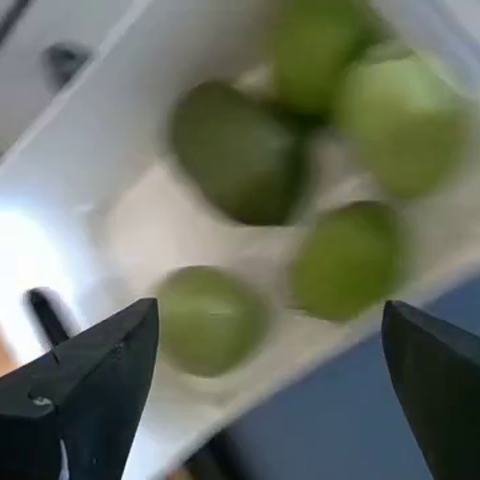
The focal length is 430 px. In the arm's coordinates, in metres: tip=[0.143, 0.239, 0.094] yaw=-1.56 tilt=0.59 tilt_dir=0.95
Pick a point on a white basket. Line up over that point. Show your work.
White basket: at (56, 174)
Going straight down, the gripper lands at: (334, 295)
Offset right in the picture ≈ -0.126 m
Offset up in the picture ≈ 0.052 m
Picture right, in the arm's axes = (cos(yaw), sin(yaw)) = (cos(-1.56), sin(-1.56)) = (0.011, -1.000)
Picture up, in the arm's axes = (-sin(yaw), cos(yaw)) = (1.000, 0.011)
Move = offset right · picture right + offset up · picture up = -0.126 · (0.011, -1.000) + 0.052 · (1.000, 0.011) = (0.051, 0.127) m
Goal = tip + move = (0.143, 0.239) + (0.051, 0.127) = (0.194, 0.366) m
Length of the move = √(0.051² + 0.127²) = 0.137 m
Lined up to begin with (within 0.02 m)? 0.137 ≥ 0.02, so no
